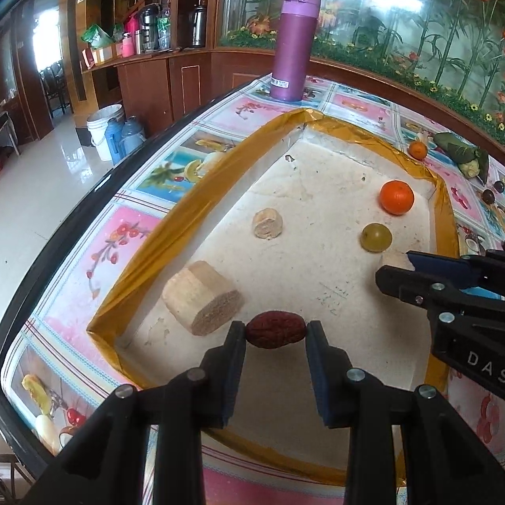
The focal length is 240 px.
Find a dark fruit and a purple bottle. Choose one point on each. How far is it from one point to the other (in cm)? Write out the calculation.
Dark fruit: at (272, 329), depth ≈ 11.4 cm
Purple bottle: at (294, 64), depth ≈ 31.2 cm
Gap across the image ≈ 37.7 cm
Depth gap = 31.2 - 11.4 = 19.8 cm
Distance = sqrt(gap across the image^2 + depth gap^2) = sqrt(37.7^2 + 19.8^2) = 42.6 cm
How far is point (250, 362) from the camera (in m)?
0.135
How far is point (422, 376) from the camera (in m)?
0.128
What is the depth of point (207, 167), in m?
0.230
